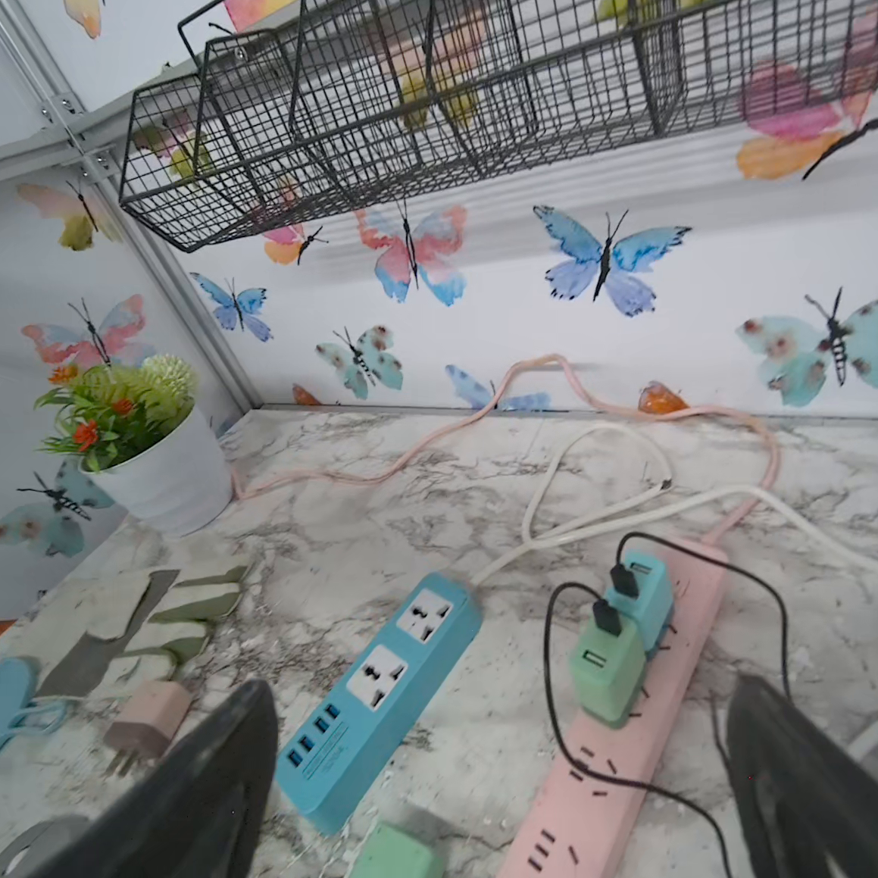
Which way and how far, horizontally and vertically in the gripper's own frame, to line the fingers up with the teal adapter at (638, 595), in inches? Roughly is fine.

Right: 3 in and down: 5 in.

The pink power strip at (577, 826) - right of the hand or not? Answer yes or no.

Yes.

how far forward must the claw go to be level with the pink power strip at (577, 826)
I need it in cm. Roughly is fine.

8 cm.

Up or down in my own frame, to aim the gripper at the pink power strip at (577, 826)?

Down.

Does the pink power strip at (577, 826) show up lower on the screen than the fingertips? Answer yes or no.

Yes.

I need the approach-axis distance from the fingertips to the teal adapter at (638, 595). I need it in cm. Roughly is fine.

15 cm.

